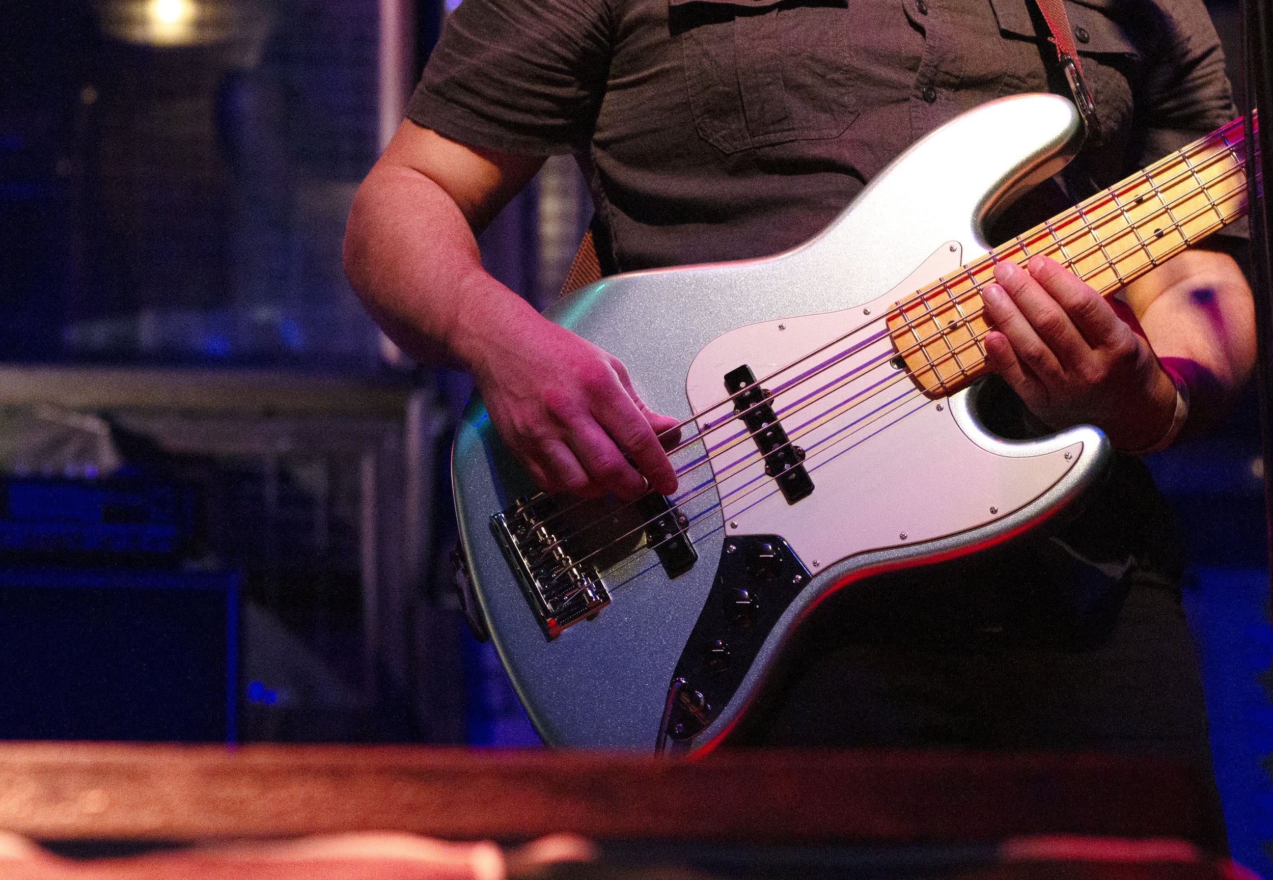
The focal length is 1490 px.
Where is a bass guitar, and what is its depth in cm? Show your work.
Pixel: (802, 432)
Edges: (509, 674), (1241, 126)
Span in the image = √((1241 − 509)² + (674 − 126)²) = 914 px
Actual span ≈ 60.3 cm
Distance = focal length × actual span ÷ span in the image = 1490 × 60.3 ÷ 914 = 98.3 cm
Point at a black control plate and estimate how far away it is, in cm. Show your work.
Pixel: (734, 627)
Edges: (675, 739), (777, 535)
Span in the image = √((777 − 675)² + (739 − 535)²) = 228 px
Actual span ≈ 14.6 cm
Distance = focal length × actual span ÷ span in the image = 1490 × 14.6 ÷ 228 = 95.4 cm
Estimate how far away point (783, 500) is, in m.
0.973
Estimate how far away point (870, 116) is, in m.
1.009
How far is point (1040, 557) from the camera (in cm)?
97.3
